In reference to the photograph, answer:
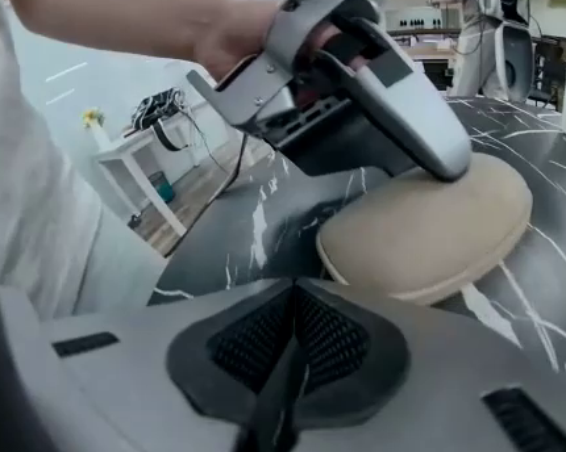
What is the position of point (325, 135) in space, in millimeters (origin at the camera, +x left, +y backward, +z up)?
(-32, -134, 66)

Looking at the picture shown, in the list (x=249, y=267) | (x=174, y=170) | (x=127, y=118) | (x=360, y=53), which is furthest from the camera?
(x=174, y=170)

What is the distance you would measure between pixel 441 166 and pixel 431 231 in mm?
39

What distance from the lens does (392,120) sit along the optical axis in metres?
0.091

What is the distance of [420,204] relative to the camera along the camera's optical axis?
0.099 m

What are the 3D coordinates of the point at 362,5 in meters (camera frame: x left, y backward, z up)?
(-0.049, -0.071, 0.137)

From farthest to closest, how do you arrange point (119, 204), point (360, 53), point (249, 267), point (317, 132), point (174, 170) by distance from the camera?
point (174, 170)
point (119, 204)
point (249, 267)
point (317, 132)
point (360, 53)

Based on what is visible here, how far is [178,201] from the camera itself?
5.970 feet

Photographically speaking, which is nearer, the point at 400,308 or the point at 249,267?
the point at 400,308

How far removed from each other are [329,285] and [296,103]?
0.112 meters

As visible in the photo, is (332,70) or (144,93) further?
(144,93)

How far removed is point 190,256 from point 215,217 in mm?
55

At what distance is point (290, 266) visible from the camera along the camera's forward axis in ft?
0.514

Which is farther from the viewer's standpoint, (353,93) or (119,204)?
(119,204)

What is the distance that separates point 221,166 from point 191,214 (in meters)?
0.767

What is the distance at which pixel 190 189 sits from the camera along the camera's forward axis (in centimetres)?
191.7

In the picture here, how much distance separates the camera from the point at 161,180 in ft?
5.838

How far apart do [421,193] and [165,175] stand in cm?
220.3

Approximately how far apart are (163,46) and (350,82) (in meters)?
0.152

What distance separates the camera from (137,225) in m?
1.786

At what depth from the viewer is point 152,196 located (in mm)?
1087

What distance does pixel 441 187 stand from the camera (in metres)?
0.096

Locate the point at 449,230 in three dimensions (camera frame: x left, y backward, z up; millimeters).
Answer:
(-91, -90, -6)
